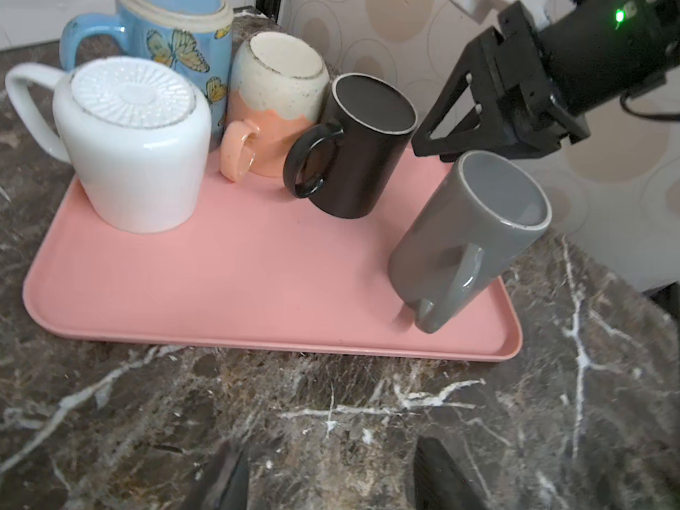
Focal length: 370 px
Q: Which has less clearance from the photo's top edge, the white cup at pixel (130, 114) or the mug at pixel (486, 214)?
A: the white cup
Q: If the image were wrongly displayed as its mirror image, which way would one look from the handle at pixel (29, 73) to find the mug, right or left?
A: left
Q: Which side of the handle is the inner side, facing the mug, in the image, right or left?
A: right
Q: If the gripper sweeps from the far right of the camera view to the far left, does it pass the white cup before or after passing its current position?
A: after
Q: Turning the image 90 degrees clockwise, in which half would the white cup land, top or bottom?
A: top
